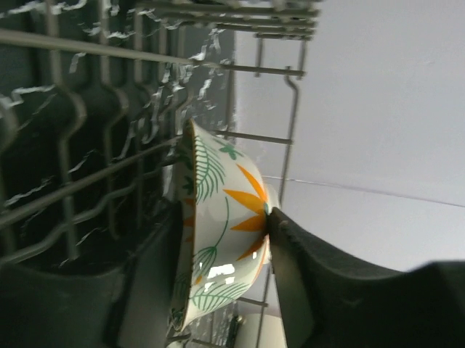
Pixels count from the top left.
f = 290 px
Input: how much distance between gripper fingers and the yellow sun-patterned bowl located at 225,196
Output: Approximately 0.022 m
